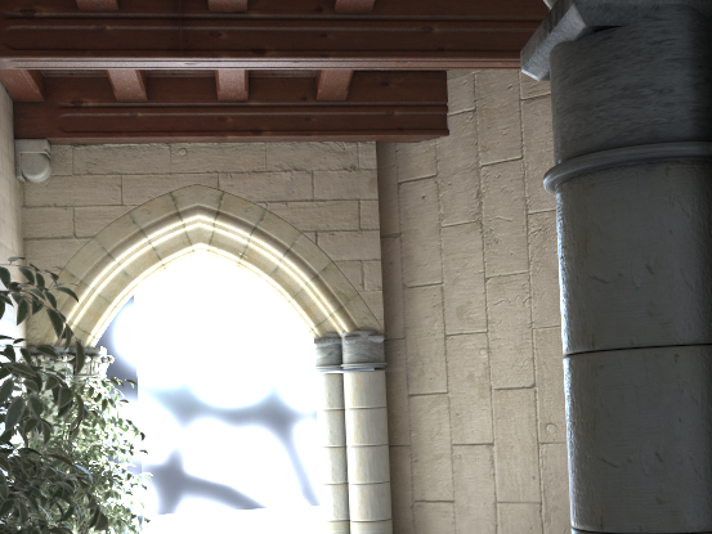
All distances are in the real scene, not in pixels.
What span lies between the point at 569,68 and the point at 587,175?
0.14m

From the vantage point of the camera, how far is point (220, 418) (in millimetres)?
8745

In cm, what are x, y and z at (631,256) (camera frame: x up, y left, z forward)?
(1, -34, 141)

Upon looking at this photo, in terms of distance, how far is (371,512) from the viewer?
6.88 metres

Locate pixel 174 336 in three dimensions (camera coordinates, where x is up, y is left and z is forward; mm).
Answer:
(-536, 1381, 8798)

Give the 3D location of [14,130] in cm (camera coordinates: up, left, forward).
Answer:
(77, 197, 689)

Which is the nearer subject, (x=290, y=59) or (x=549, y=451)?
(x=290, y=59)

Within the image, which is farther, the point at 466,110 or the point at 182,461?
the point at 182,461

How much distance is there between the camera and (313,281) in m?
7.06

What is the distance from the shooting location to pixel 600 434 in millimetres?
1417

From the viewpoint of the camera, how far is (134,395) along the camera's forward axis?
8.72m

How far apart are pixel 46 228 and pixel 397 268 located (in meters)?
2.13

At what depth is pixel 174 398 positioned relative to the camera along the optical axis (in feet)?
28.7

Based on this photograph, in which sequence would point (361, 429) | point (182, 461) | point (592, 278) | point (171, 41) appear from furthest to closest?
1. point (182, 461)
2. point (361, 429)
3. point (171, 41)
4. point (592, 278)

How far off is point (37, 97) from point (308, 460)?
3434 millimetres

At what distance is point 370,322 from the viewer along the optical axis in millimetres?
7069

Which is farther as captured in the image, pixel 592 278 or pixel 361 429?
pixel 361 429

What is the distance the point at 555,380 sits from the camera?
21.4ft

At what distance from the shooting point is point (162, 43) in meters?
5.53

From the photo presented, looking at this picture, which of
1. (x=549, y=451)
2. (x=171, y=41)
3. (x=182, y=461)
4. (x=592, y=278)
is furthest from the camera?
(x=182, y=461)

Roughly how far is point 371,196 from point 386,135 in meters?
0.38

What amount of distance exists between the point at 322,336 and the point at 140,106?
1.74 meters

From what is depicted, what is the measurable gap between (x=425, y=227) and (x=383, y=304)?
0.58m
